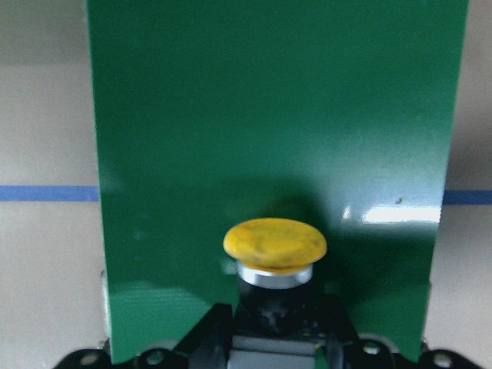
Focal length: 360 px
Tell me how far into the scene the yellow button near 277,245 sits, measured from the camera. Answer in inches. about 5.3 in
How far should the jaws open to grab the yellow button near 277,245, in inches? about 0.8 in
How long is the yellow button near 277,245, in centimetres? about 4.0 cm
